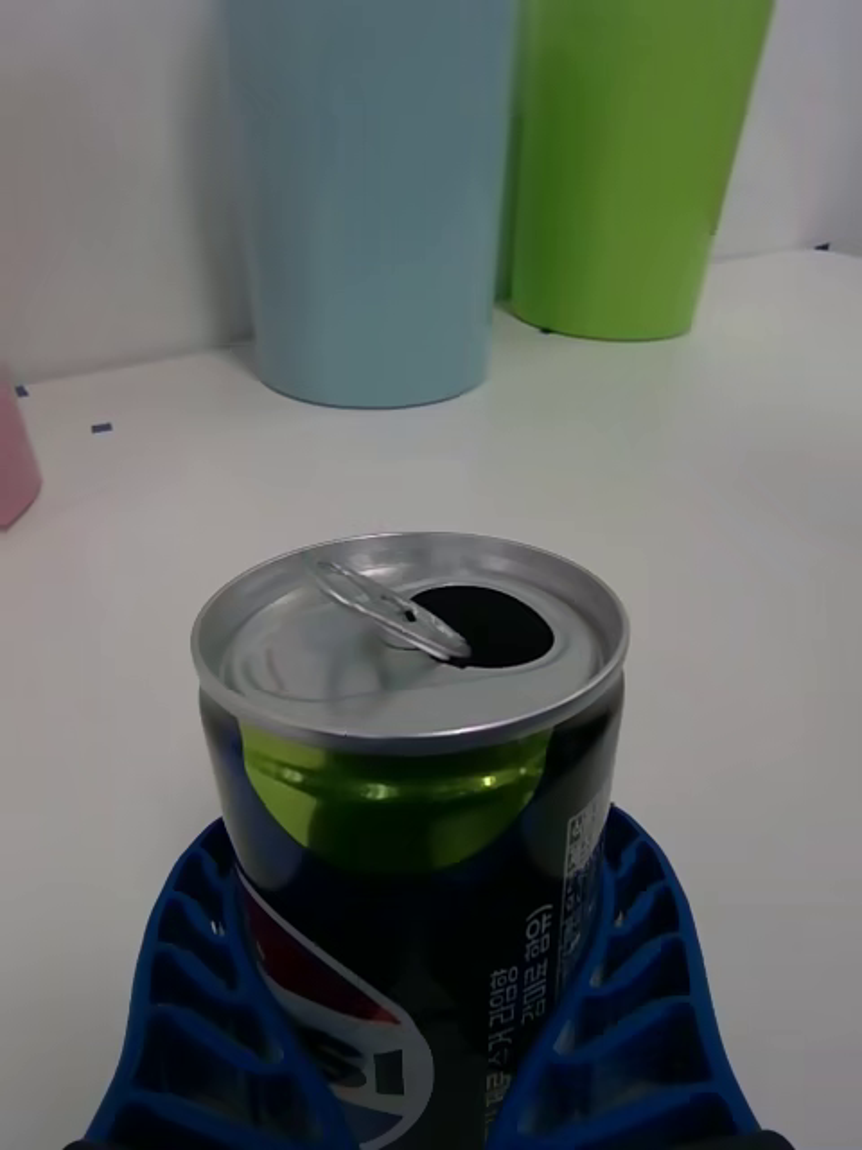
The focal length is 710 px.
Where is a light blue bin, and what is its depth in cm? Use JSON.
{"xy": [372, 173], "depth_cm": 34.7}
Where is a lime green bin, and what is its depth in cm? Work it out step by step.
Position in the image: (627, 146)
Edge pixels: (516, 158), (729, 172)
Span in the image = √((729 − 516)² + (172 − 158)²) = 213 px
Physical span ≈ 14.9 cm
Depth = focal length × physical span / span in the image = 710 × 14.9 / 213 = 49.7 cm
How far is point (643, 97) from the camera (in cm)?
44.3
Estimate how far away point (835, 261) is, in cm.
77.6
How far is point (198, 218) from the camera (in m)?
0.451
